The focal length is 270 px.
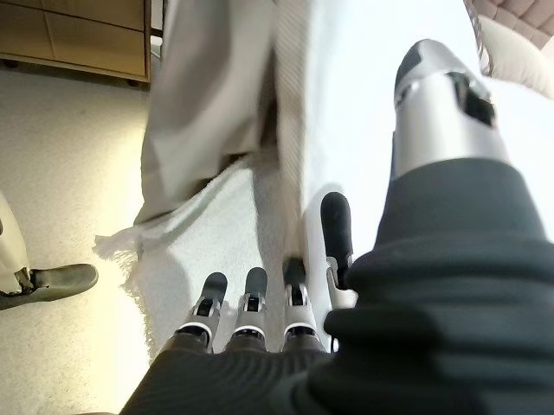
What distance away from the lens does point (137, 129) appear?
0.723 m

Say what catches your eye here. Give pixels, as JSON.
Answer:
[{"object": "hanging white sheet", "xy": [345, 113]}]
